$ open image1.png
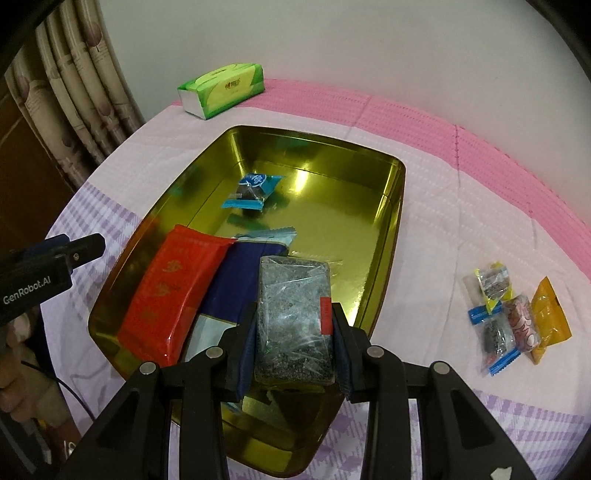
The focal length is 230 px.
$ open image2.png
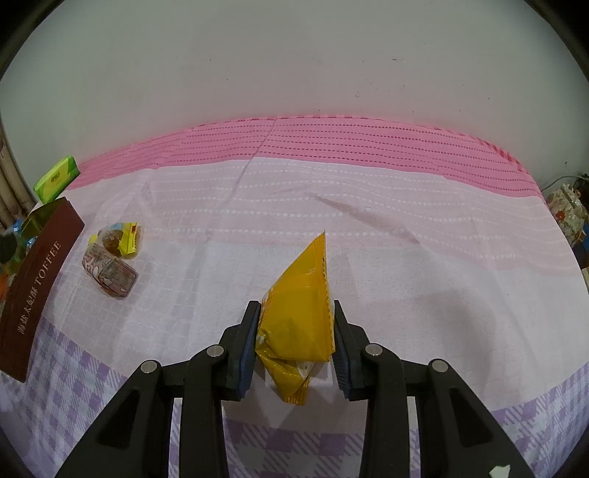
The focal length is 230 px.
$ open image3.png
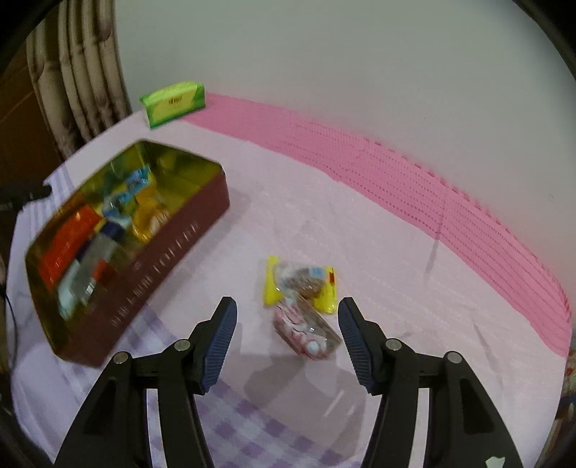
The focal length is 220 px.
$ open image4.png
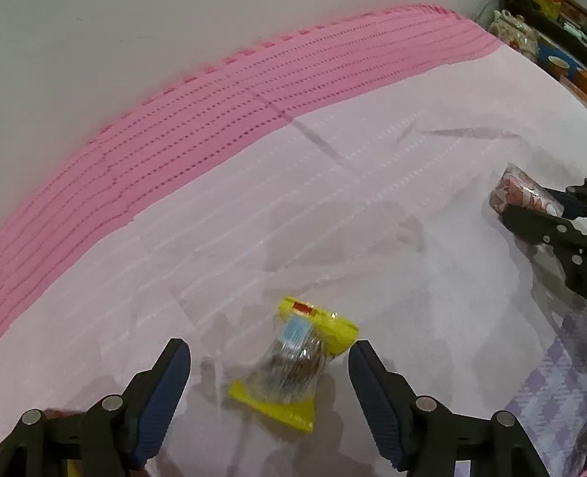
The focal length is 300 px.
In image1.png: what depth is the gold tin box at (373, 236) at around 18 centimeters
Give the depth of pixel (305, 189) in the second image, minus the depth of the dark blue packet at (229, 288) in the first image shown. 6 centimeters
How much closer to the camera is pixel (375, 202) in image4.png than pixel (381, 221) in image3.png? 5 centimeters
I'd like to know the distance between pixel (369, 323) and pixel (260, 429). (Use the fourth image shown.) around 8 centimeters
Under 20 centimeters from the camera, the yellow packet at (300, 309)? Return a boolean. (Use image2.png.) true
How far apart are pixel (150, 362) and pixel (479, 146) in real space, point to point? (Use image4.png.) around 29 centimeters
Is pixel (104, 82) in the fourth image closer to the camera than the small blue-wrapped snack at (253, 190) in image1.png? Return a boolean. false
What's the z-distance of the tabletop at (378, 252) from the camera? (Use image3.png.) around 21 centimeters
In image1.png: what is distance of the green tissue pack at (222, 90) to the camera around 29 centimeters
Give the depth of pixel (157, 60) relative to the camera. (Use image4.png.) around 24 centimeters
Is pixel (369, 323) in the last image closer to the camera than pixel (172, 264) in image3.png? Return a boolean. true
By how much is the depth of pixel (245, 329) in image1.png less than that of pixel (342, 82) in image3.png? 19 centimeters
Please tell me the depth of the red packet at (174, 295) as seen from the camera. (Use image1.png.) around 13 centimeters
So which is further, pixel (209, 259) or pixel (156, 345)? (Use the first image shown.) pixel (209, 259)
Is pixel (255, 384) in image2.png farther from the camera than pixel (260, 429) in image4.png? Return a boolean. false
